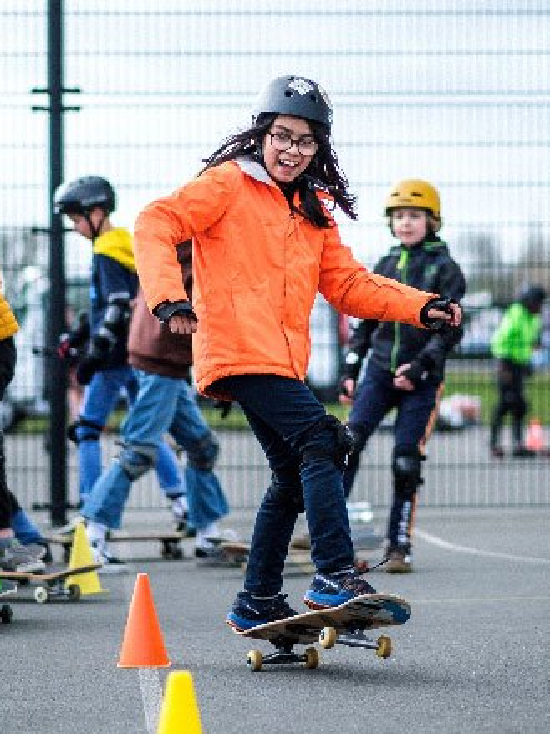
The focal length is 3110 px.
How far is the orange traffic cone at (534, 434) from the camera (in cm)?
3130.3
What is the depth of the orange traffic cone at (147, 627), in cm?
995.1
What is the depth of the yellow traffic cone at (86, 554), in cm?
1366.9
